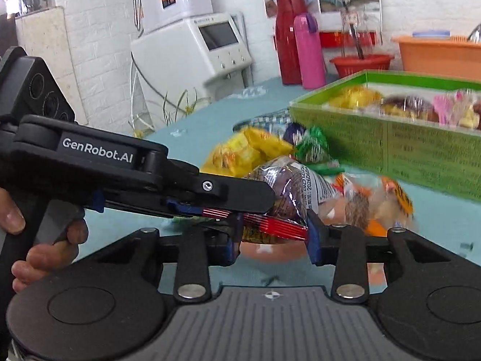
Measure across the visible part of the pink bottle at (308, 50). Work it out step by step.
True size ≈ 6.0 cm
Edges: (297, 52), (321, 49)
Size in the image = √((321 − 297)² + (52 − 49)²) = 24 px
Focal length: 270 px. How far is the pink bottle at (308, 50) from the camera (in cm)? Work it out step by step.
Depth = focal length × true size / size in the image = 270 × 6.0 / 24 = 67.5 cm
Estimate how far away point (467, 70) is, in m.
0.420
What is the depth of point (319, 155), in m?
0.284
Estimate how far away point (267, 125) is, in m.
0.482
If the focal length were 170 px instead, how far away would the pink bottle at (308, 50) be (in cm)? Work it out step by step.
Depth = focal length × true size / size in the image = 170 × 6.0 / 24 = 42.5 cm
